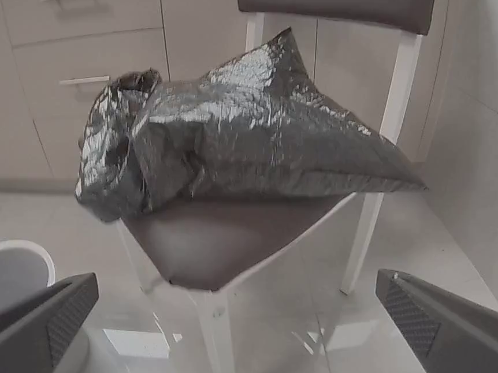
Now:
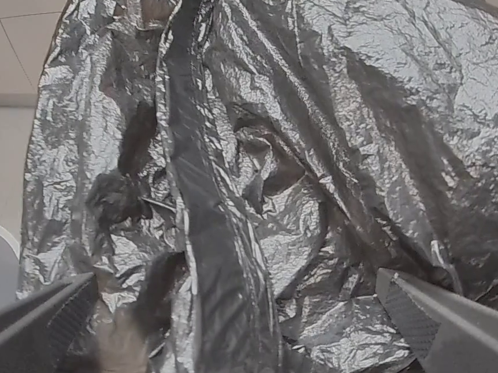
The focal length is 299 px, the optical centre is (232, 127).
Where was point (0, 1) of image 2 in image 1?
[35, 107]
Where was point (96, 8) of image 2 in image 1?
[107, 106]
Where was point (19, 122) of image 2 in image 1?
[40, 205]
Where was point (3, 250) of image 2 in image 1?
[30, 268]
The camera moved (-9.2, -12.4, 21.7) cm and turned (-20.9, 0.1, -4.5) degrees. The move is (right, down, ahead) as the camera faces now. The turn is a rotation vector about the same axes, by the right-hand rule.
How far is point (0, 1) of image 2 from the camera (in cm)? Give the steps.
Match in image 1: (35, 107)
Lens distortion: too large to triangulate
Depth by eye ≈ 49.0 cm
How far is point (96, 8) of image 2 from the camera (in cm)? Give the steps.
Match in image 1: (107, 106)
Lens distortion: too large to triangulate
Depth by eye ≈ 20.1 cm
